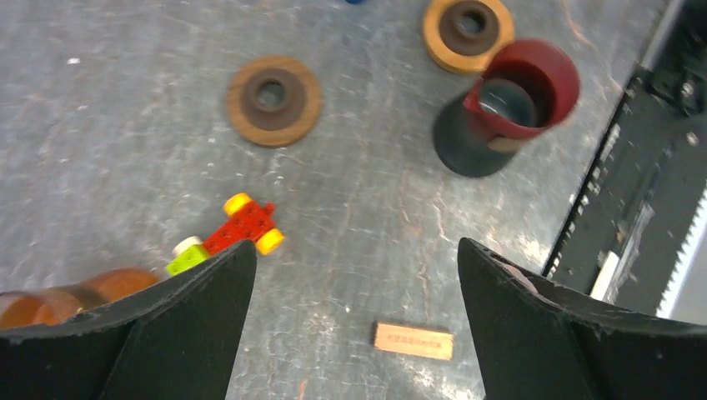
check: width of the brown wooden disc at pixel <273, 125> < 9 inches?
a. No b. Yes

b

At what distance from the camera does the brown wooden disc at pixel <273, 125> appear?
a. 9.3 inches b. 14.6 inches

b

